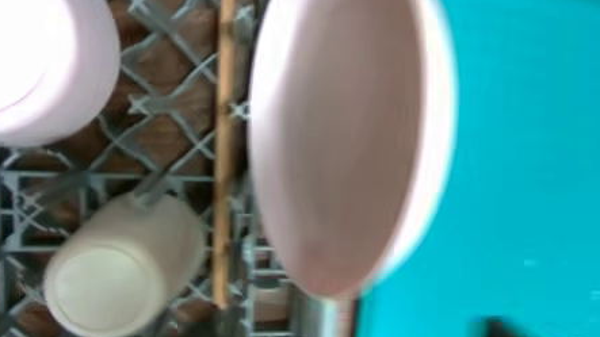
Operator: Need depth of point (355, 159) from the camera. A rough figure will do.
Robot: 22cm
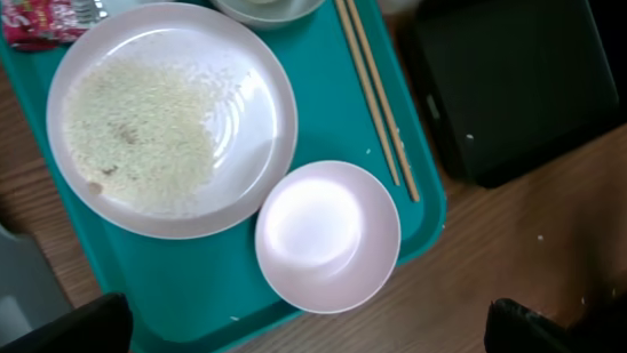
Operator: Need depth of the large plate located at (172, 118) from the camera. A rough figure will do.
Robot: 30cm
